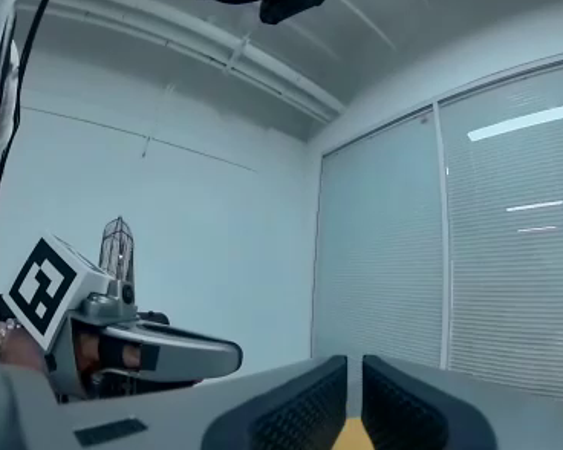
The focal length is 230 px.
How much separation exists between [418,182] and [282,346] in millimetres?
1592

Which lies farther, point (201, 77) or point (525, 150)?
point (201, 77)

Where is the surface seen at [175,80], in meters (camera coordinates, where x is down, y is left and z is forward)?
(-1.175, 0.936, 1.800)

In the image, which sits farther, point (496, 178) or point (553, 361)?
point (496, 178)

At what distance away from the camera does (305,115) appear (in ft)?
7.823

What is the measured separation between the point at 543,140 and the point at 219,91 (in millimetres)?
2344

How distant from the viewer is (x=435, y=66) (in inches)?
46.70

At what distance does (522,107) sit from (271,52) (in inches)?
83.69

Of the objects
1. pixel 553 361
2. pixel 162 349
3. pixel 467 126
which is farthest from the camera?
pixel 467 126

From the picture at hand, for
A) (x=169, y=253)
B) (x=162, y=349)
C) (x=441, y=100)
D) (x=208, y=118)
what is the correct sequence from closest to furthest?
1. (x=162, y=349)
2. (x=441, y=100)
3. (x=169, y=253)
4. (x=208, y=118)

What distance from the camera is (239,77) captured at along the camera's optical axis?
1.704m

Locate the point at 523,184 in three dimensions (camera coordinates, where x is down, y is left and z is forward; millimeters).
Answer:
(-209, -1056, 661)

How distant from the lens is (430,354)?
0.909 m

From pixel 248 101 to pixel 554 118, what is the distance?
2271mm

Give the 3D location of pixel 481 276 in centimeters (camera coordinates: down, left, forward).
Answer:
(23.6, -89.7, 78.0)

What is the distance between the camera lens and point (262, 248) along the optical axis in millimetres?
1889

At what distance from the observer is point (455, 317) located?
2.780 ft

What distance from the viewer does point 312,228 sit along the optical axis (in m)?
1.938

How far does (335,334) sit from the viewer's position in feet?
4.953

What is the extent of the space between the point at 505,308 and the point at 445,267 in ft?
1.159

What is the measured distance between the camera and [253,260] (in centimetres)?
183.5

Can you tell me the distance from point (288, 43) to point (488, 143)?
2.109 m

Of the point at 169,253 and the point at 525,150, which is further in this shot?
the point at 169,253
